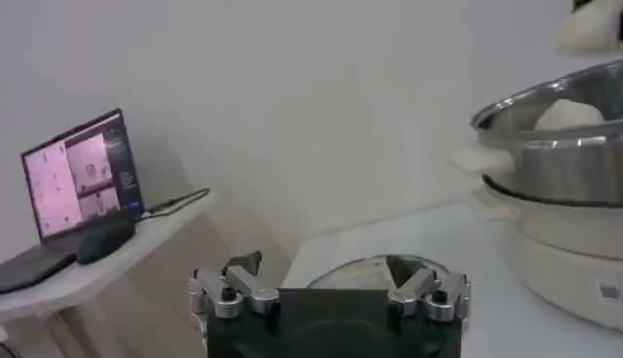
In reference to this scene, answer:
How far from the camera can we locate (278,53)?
0.72 m

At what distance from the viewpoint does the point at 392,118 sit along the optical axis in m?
0.70

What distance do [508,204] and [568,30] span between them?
0.19 m

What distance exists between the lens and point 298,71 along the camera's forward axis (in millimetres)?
716

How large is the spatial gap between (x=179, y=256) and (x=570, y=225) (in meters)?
0.94

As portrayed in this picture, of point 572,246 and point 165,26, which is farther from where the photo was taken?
point 165,26

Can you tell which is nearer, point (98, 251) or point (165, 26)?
point (98, 251)

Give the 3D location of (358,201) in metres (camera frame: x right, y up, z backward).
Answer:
(0.119, -0.054, -0.776)

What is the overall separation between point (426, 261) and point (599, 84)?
35.3 centimetres

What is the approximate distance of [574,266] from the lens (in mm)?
320

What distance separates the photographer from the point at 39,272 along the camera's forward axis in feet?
1.69

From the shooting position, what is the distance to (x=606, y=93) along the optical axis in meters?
0.44

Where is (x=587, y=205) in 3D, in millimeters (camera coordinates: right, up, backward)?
(242, -23, -278)

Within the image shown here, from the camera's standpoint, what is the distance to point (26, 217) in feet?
3.45

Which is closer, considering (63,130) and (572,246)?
(572,246)

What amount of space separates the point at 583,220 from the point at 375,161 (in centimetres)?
46.4

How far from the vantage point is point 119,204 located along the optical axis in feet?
2.43

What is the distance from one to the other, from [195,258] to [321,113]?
57.4 centimetres

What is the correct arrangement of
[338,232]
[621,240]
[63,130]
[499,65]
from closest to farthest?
[621,240] < [499,65] < [338,232] < [63,130]

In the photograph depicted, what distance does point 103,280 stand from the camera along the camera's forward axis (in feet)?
1.39

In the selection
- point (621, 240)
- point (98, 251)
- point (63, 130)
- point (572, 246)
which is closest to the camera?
point (621, 240)

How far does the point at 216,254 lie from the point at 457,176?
0.67 metres

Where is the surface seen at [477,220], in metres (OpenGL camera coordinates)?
(0.321, -0.078, -0.610)
